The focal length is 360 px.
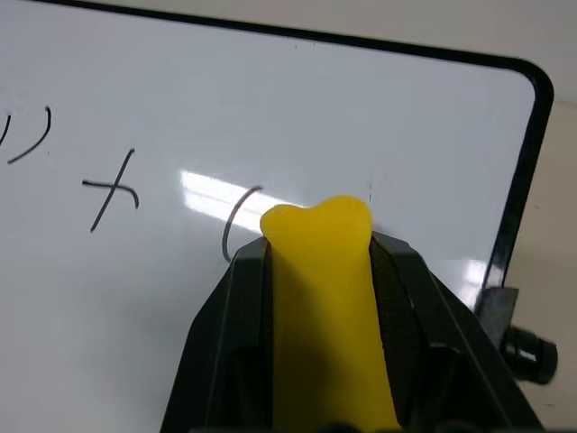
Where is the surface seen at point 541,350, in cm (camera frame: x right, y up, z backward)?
(6.7, -3.5, -9.3)

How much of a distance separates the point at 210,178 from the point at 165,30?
7.6cm

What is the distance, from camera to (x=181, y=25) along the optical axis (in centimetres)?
15.7

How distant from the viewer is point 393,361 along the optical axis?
0.248 ft

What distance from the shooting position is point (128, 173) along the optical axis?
0.149 meters

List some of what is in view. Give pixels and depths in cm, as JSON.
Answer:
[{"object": "yellow eraser", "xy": [325, 297], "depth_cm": 9.2}]

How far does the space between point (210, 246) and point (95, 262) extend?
5.0cm

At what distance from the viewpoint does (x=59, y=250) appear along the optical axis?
0.484 feet

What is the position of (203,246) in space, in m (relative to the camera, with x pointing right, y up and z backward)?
(-0.031, -0.011, -0.133)

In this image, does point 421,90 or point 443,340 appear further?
point 421,90

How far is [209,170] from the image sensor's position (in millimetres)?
140

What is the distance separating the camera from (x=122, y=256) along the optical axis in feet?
0.459

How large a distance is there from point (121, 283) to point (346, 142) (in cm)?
10.1

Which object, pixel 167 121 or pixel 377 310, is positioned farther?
pixel 167 121

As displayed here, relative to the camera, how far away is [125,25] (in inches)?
6.47

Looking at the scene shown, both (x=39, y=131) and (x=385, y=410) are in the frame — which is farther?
(x=39, y=131)

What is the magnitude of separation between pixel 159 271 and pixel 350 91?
3.89 inches

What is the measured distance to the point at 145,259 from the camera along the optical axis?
0.137 m
